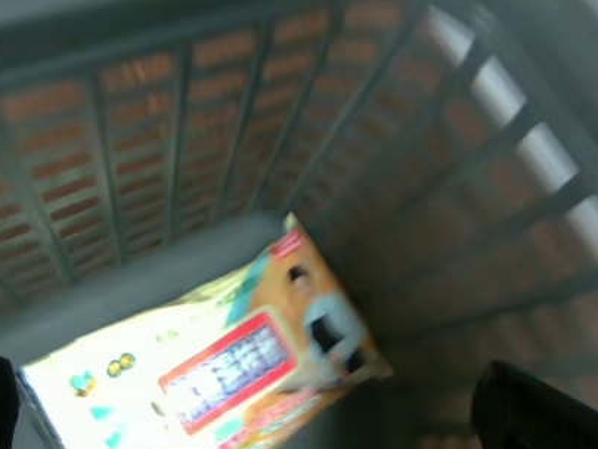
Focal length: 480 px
Question: So is the flat orange-and-yellow printed packet located at (226,364) further from the camera than 46 cm, would you say? True or false?
Answer: False.

Question: Which lies at a shorter distance from the camera: the spot at (389,406) or the spot at (468,344)?
Answer: The spot at (468,344).

Question: Which is at a greater distance from the camera, the spot at (583,84) or the spot at (411,123)?
Answer: The spot at (411,123).

Question: please estimate depth for the spot at (560,211)
Answer: 21.5 cm.

